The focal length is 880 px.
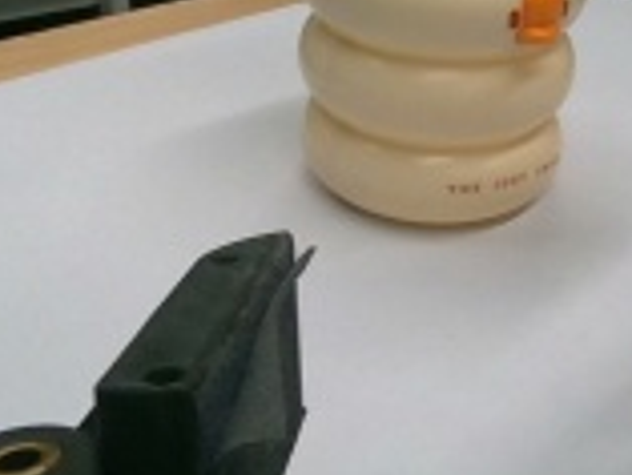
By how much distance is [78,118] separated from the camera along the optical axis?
0.40 m

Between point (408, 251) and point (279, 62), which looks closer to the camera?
point (408, 251)

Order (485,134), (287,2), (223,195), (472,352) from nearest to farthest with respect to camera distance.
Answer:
(472,352) < (485,134) < (223,195) < (287,2)

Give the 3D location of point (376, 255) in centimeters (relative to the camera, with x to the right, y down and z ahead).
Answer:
(2.2, 0.7, 31.1)

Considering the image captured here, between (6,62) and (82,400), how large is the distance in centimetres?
30.4

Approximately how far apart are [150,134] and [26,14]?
155.5cm

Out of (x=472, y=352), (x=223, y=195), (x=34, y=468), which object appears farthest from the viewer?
(x=223, y=195)

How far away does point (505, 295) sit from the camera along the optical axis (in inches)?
11.43

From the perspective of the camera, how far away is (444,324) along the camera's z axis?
0.28 m

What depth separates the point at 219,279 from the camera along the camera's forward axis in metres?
0.09

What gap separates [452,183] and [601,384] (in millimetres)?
89

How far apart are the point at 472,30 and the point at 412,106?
3.3cm

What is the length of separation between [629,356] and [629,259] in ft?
0.18

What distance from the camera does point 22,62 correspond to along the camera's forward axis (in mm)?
502

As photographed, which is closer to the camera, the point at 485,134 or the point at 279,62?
the point at 485,134

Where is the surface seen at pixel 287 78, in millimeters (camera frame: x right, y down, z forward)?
(-12, -78, 439)

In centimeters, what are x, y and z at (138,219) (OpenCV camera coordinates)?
(-6.3, -0.6, 33.3)

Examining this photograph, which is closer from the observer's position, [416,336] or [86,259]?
[416,336]

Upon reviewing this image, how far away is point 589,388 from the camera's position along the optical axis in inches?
9.91

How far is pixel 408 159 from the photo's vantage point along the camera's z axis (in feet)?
1.00

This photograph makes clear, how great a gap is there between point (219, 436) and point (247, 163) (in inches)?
11.60

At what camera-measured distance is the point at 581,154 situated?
0.37m

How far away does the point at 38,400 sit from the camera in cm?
25.4
